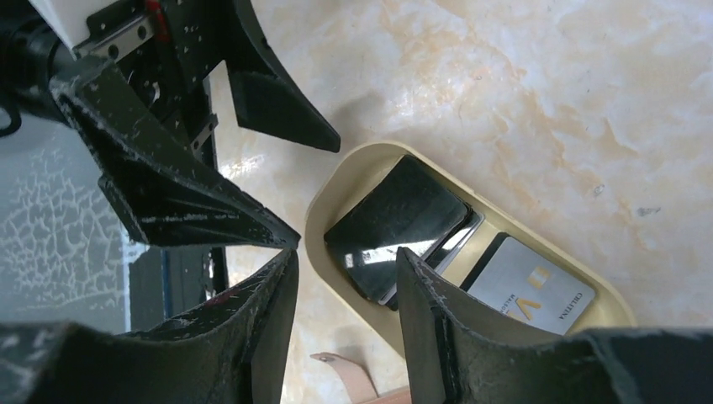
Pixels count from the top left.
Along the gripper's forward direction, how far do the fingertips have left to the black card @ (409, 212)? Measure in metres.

About 0.066 metres

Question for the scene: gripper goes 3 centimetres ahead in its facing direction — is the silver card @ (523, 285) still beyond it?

No

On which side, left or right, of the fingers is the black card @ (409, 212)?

Right

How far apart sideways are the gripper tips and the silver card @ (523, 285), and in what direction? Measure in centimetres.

Right by 10.1 centimetres

